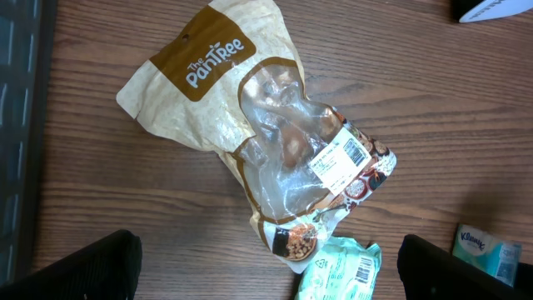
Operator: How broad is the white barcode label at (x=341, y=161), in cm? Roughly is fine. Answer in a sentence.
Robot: Side to side, the width of the white barcode label at (x=341, y=161) is about 5 cm.
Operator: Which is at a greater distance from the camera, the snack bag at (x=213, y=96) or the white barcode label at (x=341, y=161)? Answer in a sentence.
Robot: Looking at the snack bag at (x=213, y=96) and the white barcode label at (x=341, y=161), the one further back is the white barcode label.
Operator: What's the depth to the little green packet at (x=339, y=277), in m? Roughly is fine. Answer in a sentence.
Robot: The little green packet at (x=339, y=277) lies at roughly 0.26 m from the camera.
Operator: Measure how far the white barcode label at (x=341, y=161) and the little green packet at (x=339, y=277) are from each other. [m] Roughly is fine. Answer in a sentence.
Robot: Taking depth into account, the white barcode label at (x=341, y=161) and the little green packet at (x=339, y=277) are 0.12 m apart.
